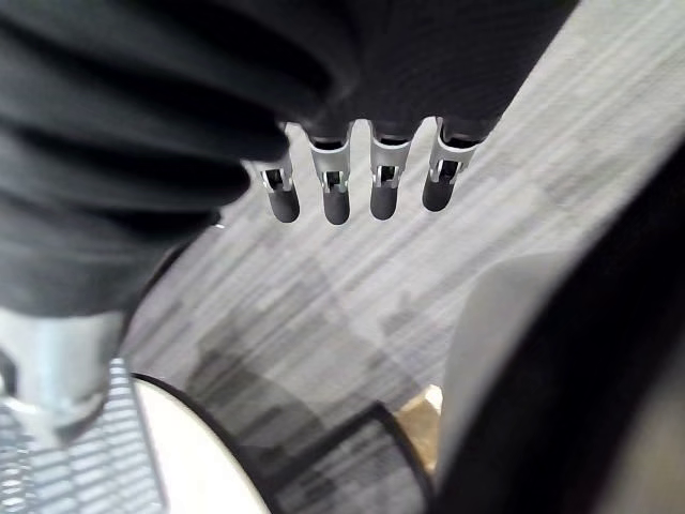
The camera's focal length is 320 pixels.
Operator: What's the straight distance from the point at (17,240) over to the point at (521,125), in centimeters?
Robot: 72.8 cm or so.
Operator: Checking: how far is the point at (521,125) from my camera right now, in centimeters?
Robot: Looks like 60.2 cm.
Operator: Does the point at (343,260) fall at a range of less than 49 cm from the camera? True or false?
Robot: False
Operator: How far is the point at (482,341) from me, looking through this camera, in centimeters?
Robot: It's about 17.2 cm away.
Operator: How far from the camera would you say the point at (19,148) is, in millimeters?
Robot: The point at (19,148) sits about 50 mm away.
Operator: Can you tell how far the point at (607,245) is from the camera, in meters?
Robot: Estimated at 0.200 m.
